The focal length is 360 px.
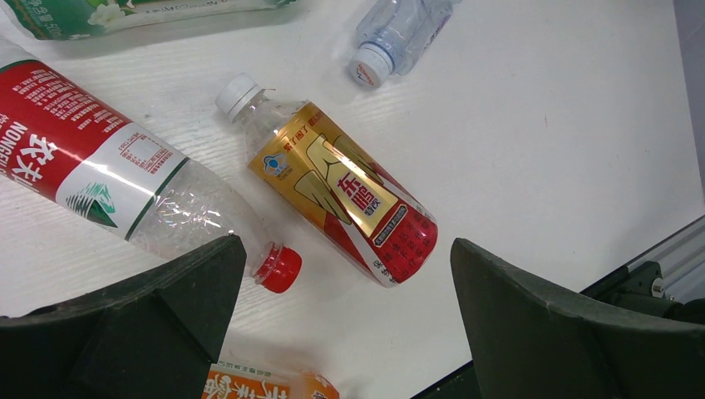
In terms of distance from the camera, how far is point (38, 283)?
0.227 meters

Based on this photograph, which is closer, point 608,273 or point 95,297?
point 95,297

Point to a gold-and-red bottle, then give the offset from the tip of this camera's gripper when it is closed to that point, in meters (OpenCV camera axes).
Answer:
[344, 196], offset (-0.004, -0.021, 0.091)

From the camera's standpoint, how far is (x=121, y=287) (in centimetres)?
8.9

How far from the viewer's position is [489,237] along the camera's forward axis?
378 mm

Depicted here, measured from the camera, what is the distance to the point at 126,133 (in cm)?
20.0

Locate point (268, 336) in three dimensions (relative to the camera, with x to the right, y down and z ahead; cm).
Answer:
(-7.1, 10.6, 28.7)

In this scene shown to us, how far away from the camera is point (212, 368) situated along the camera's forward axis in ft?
0.743

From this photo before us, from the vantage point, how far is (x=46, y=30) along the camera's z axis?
0.647 feet

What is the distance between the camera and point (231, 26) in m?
0.272

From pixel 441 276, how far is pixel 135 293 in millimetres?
305

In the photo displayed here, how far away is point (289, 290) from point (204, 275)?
18.9 cm

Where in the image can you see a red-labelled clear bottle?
(125, 166)

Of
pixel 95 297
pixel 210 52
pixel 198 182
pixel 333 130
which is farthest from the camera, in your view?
pixel 210 52

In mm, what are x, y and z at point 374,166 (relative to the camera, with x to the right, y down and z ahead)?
(12, -26, 258)

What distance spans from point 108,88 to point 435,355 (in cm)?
35.2

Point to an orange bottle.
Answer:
(257, 386)

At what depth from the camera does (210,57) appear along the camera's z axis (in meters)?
0.266

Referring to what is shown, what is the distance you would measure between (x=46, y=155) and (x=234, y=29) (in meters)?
0.157

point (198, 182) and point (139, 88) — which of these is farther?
point (139, 88)
